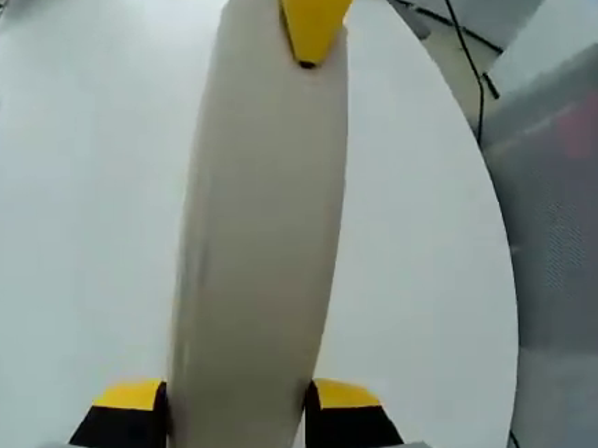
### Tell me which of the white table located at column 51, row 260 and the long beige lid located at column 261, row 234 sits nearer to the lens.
the long beige lid

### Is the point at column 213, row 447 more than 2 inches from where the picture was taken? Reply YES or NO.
YES

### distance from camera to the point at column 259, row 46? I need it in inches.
3.8 inches

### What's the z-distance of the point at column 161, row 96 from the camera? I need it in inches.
8.7 inches

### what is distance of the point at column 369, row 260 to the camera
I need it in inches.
8.4 inches

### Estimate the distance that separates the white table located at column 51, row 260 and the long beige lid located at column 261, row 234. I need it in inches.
7.1 inches

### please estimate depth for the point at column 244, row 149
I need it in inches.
3.8 inches

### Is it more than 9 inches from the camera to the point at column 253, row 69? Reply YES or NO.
NO

